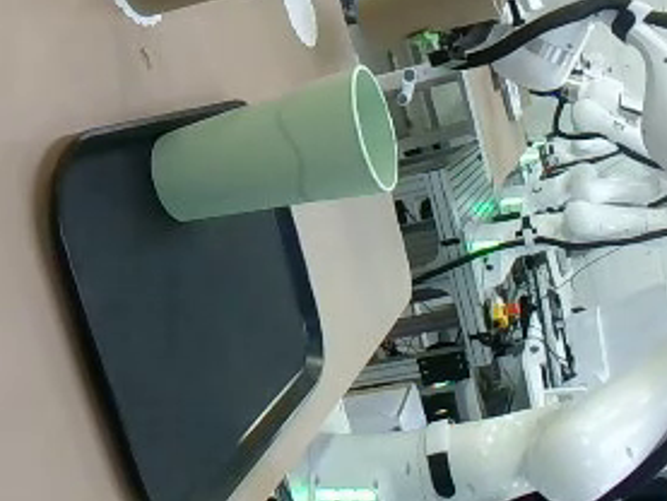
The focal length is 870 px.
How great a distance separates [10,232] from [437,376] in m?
2.491

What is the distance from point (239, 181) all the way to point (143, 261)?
0.083m

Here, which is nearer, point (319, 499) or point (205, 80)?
point (205, 80)

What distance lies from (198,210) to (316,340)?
0.822ft

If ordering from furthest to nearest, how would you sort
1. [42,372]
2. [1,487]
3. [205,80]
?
1. [205,80]
2. [42,372]
3. [1,487]

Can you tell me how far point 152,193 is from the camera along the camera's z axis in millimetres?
602

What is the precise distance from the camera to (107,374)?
49.0 cm

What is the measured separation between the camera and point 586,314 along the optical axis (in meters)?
2.774

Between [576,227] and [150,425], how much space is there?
2.359m

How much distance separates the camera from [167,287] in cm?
59.8

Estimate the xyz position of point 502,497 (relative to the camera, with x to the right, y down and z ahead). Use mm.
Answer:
(208, 306, 1043)

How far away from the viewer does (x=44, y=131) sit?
0.498 meters

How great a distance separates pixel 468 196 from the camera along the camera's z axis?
2.782 meters

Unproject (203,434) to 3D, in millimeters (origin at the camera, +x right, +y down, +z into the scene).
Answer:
(-91, 130, 602)

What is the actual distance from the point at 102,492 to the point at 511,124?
2544mm

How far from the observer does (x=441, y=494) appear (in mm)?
1056

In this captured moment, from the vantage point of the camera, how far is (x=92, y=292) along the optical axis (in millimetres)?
511

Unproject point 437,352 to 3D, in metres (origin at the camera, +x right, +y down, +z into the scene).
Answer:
(0.334, 0.332, 2.809)

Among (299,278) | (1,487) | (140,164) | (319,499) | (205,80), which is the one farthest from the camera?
(319,499)

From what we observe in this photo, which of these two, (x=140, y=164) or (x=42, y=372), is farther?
(x=140, y=164)

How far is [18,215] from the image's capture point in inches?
18.14

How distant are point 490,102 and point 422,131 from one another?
1431 millimetres

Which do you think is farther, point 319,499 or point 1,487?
point 319,499
